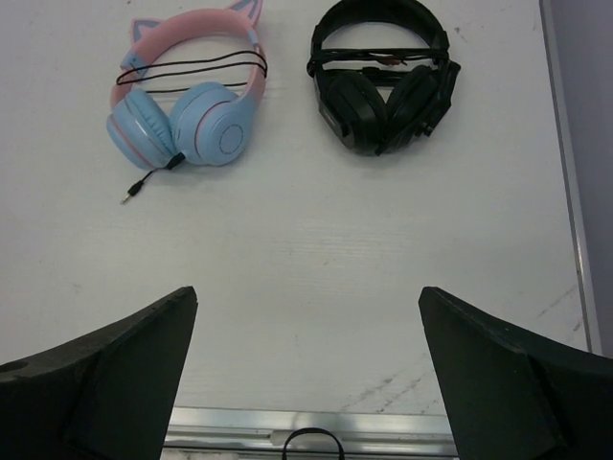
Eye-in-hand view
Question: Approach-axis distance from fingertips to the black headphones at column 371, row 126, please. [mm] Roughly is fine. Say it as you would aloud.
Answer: two hundred thirty-nine millimetres

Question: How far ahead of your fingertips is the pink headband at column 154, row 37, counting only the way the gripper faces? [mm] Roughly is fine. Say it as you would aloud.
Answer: three hundred ninety-nine millimetres

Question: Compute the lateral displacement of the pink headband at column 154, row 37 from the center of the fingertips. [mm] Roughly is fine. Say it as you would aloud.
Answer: left: one hundred eighty-five millimetres

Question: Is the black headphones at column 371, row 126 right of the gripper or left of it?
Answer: right

